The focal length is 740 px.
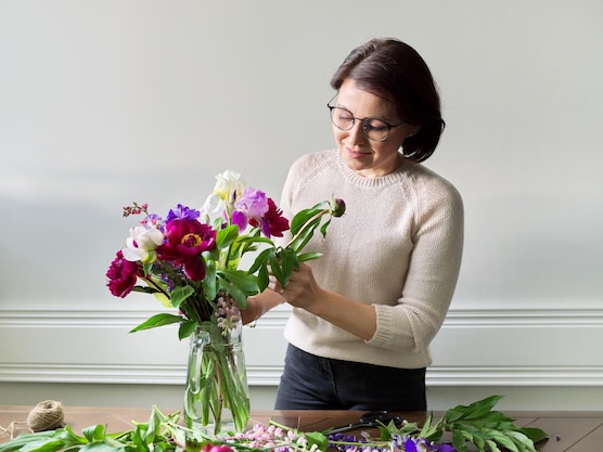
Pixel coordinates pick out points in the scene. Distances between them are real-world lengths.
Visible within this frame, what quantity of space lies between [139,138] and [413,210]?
998 millimetres

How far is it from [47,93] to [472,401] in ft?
5.44

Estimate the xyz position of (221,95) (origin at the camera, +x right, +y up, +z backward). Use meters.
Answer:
(-0.25, 0.41, -2.30)

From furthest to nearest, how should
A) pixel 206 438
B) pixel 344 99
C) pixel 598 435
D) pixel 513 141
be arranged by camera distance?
1. pixel 513 141
2. pixel 344 99
3. pixel 598 435
4. pixel 206 438

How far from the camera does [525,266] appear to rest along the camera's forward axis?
2.27m

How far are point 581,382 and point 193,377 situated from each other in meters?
1.47

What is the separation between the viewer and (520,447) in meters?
1.32

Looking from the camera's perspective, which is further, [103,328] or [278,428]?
[103,328]

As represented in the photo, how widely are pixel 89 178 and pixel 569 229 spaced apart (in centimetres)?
150

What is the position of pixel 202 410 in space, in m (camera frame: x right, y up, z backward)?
(-0.17, -0.32, -1.27)

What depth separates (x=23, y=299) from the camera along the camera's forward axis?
241 cm

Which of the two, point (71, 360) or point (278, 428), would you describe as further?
point (71, 360)

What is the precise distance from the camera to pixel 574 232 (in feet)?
7.41

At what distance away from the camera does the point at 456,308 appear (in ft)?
7.49

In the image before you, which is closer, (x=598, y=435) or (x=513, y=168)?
(x=598, y=435)

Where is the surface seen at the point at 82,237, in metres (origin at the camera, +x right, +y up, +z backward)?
(-0.71, -0.04, -2.38)

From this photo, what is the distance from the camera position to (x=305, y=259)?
135cm

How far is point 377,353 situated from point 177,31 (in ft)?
3.94

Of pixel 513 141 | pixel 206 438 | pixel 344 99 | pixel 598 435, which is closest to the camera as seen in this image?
pixel 206 438

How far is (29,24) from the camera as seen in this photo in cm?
234

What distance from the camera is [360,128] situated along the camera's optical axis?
1.68 meters

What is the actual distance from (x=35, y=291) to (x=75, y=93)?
0.65 metres

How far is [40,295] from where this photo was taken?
7.88 feet
